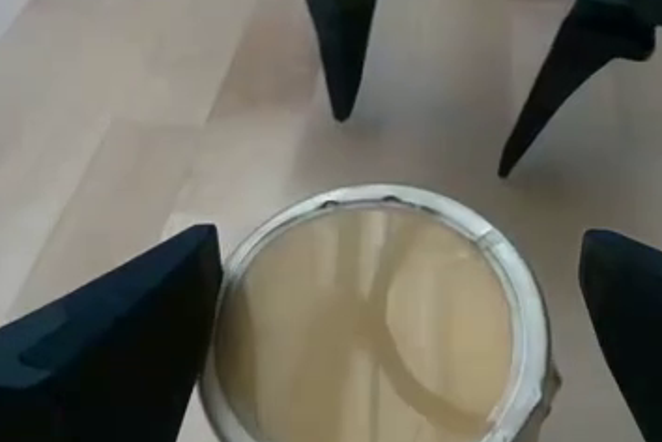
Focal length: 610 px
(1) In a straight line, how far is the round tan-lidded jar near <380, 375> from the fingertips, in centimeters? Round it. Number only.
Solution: 2
